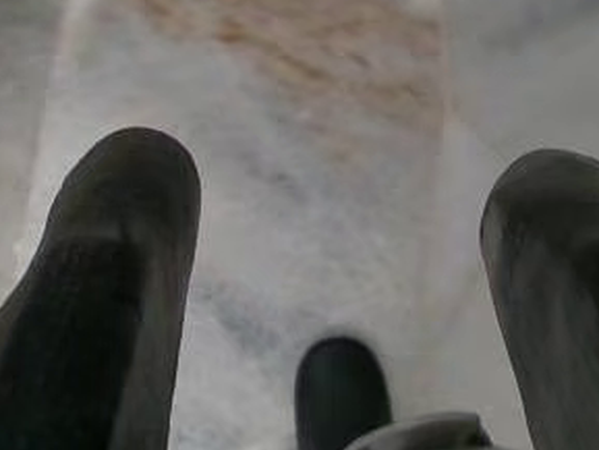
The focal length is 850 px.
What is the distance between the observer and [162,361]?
80 mm

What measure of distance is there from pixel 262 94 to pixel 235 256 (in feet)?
0.42

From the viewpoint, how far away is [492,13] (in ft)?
2.20

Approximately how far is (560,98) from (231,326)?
31.6 centimetres

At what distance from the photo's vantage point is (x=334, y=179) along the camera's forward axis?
26.15 inches

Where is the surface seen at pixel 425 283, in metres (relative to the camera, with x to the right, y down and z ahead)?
(0.097, 0.044, 0.661)

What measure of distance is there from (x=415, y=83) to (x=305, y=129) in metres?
0.10

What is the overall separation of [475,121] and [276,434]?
0.29 meters

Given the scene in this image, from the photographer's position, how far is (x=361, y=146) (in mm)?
665

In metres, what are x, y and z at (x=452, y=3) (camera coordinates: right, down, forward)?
(0.123, -0.179, 0.672)

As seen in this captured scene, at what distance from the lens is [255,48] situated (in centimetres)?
67.0

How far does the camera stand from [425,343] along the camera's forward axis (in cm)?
65.9

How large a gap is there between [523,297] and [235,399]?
0.58 meters

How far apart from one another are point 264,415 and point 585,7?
0.41m

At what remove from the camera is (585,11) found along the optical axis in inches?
26.52

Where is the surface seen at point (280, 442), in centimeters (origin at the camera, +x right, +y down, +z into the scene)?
(-1.5, 16.5, 65.9)

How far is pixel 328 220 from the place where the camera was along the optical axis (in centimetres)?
66.3

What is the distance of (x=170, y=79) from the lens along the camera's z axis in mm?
670
